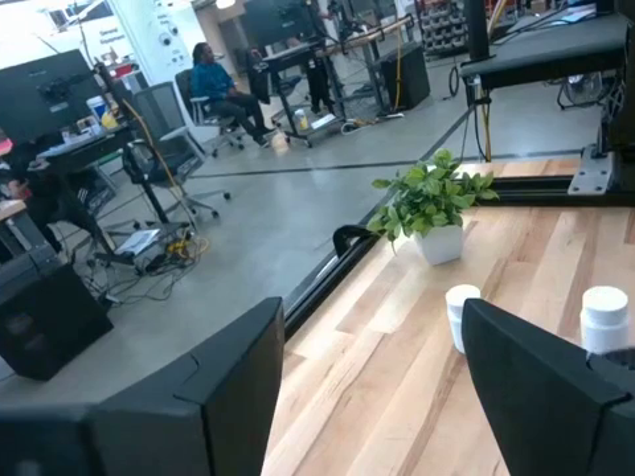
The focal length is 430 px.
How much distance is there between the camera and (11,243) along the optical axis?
8.386ft

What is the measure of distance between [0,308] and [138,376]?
0.84m

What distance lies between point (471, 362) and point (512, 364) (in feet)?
0.06

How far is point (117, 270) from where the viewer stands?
3.24 metres

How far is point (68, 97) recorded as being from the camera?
259.3cm

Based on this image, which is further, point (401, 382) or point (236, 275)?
point (236, 275)

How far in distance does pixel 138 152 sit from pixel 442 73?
10.102 ft

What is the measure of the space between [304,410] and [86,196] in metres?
2.93

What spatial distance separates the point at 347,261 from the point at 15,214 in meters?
2.53

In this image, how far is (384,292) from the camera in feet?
2.02

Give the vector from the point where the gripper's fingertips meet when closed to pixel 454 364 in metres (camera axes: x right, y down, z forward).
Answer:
(0.137, 0.120, 0.356)

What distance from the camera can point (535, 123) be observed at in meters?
2.86

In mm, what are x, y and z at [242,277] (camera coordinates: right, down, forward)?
(-429, 227, 2502)

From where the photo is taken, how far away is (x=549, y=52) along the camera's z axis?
0.85m

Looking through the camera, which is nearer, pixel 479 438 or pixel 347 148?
pixel 479 438

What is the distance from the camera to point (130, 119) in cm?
280.6

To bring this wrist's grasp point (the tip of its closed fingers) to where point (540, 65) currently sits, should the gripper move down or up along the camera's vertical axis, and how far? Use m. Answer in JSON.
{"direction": "up", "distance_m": 0.382}

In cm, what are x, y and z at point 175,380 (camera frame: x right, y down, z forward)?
(-2.2, 2.2, 6.6)

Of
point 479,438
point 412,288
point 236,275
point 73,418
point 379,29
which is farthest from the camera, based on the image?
point 379,29

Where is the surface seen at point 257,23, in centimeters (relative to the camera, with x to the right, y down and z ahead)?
(-51.8, -186.7, 374.1)

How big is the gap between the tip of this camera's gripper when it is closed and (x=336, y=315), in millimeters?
510

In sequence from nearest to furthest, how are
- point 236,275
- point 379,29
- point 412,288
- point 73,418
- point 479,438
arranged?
1. point 73,418
2. point 479,438
3. point 412,288
4. point 236,275
5. point 379,29

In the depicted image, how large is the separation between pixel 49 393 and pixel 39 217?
1.09m

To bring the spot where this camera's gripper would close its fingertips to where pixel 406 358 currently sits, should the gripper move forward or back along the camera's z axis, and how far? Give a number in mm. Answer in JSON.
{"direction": "forward", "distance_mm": 385}

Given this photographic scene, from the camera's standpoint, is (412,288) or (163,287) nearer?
(412,288)

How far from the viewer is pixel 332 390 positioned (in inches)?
19.42

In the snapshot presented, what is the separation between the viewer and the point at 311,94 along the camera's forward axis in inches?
163.77
